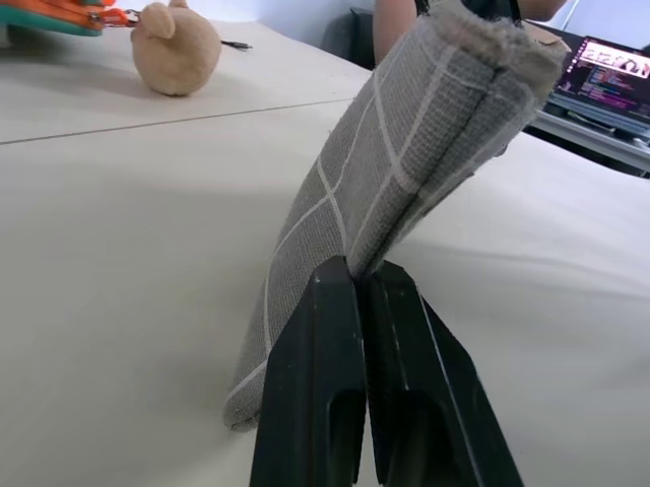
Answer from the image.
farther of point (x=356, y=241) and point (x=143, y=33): point (x=143, y=33)
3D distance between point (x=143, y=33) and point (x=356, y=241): 32.6 centimeters
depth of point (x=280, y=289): 12.1 centimeters
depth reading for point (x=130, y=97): 31.7 centimeters
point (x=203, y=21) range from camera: 34.0 centimeters
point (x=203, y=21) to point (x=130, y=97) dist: 9.4 centimeters
